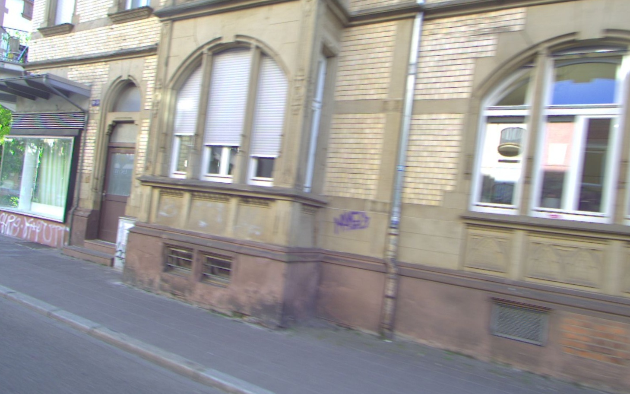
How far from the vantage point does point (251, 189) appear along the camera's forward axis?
20.2ft

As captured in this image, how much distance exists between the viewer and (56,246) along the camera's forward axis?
1007cm

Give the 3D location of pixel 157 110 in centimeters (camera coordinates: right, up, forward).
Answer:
(-271, 143, 731)

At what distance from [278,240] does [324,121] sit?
6.77 feet

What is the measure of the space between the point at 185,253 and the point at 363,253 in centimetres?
289

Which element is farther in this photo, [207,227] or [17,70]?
[17,70]

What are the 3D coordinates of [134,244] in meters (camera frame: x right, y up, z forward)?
(-3.08, -0.77, 7.11)

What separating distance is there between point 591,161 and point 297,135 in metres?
7.28

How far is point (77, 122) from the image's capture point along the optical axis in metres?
10.2

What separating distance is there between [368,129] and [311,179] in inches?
44.5

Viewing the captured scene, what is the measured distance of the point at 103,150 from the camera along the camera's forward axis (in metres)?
9.94

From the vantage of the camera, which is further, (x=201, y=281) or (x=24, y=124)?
(x=24, y=124)

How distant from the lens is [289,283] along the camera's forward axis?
5.78 metres

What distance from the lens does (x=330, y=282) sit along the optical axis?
21.0 feet

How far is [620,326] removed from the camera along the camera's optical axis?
485cm

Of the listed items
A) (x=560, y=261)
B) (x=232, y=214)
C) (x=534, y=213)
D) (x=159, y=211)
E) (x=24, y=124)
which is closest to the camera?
(x=560, y=261)

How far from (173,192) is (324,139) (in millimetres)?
2652

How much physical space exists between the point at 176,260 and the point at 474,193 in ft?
15.6

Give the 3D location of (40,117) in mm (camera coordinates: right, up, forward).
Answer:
(-7198, 2008, 10967)

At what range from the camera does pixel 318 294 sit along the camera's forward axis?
6495 millimetres

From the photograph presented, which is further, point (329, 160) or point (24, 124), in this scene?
point (24, 124)

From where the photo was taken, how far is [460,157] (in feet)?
19.7

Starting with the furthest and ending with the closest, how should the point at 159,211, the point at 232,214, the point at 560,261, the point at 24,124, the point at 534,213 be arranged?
the point at 24,124 → the point at 159,211 → the point at 232,214 → the point at 534,213 → the point at 560,261
